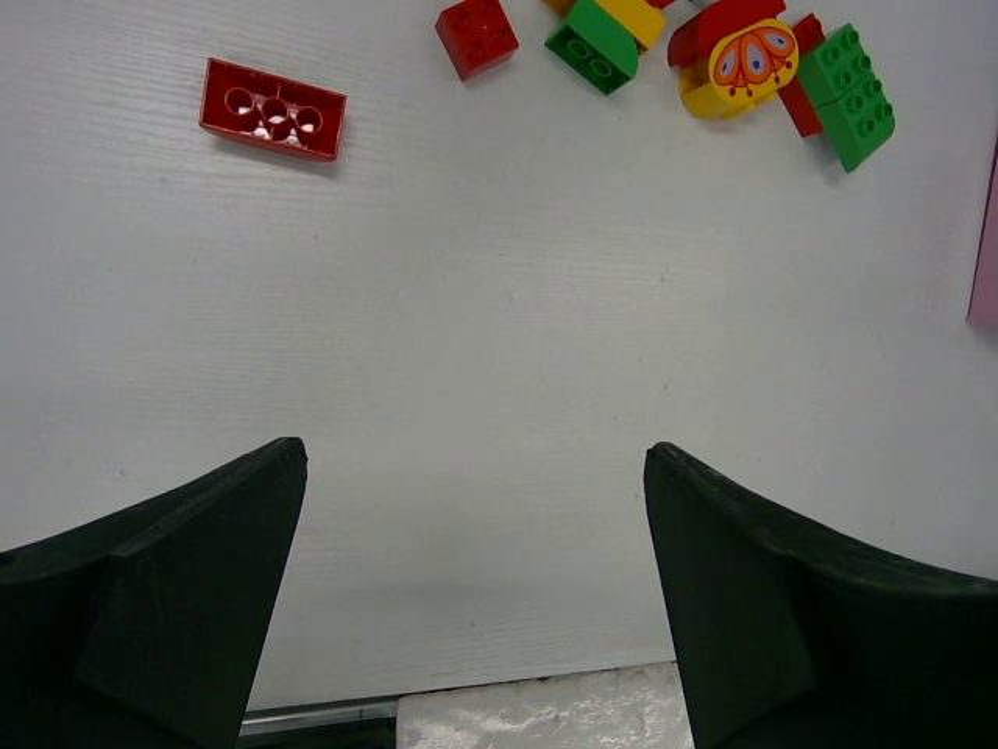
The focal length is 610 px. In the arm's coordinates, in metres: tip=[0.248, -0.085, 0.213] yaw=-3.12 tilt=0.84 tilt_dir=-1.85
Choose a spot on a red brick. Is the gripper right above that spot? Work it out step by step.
Red brick: pixel (273, 110)
Going straight down, the gripper lands at: (373, 382)
Offset right in the image ≈ -0.048 m
Offset up in the image ≈ 0.137 m
Image right, in the arm's axes = (cos(yaw), sin(yaw)) = (cos(-3.12), sin(-3.12)) = (-1.000, -0.022)
Image up, in the arm's axes = (-sin(yaw), cos(yaw)) = (0.022, -1.000)
Move = offset right * image right + offset up * image up = -0.048 * (-1.000, -0.022) + 0.137 * (0.022, -1.000) = (0.051, -0.136) m
New position = tip + move = (0.248, -0.085) + (0.051, -0.136) = (0.299, -0.221) m
Length of the move = sqrt(0.051^2 + (-0.136)^2) = 0.145 m
Lined up (within 0.02 m)? 0.145 >= 0.02, so no
